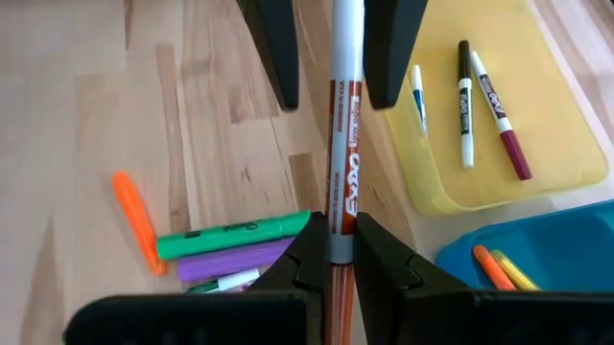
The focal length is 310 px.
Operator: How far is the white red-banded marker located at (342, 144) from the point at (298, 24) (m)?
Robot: 0.263 metres
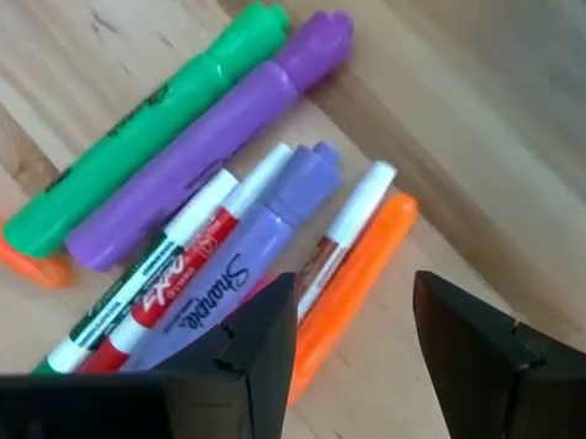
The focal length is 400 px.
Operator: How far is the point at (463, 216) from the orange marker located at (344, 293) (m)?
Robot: 0.049 metres
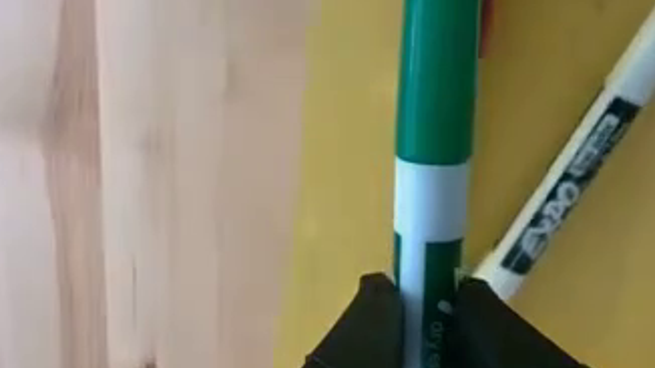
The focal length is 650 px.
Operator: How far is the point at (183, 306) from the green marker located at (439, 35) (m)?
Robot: 0.154 metres
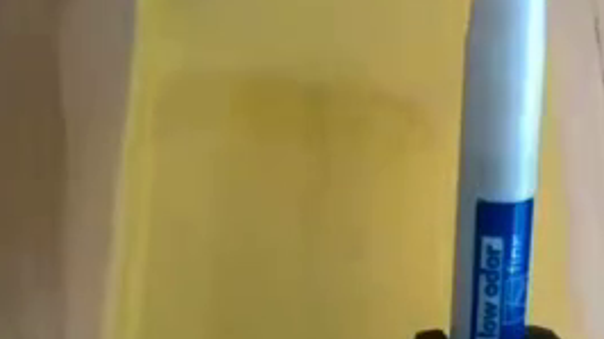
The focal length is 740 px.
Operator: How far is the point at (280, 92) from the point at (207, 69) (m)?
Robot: 0.027 metres
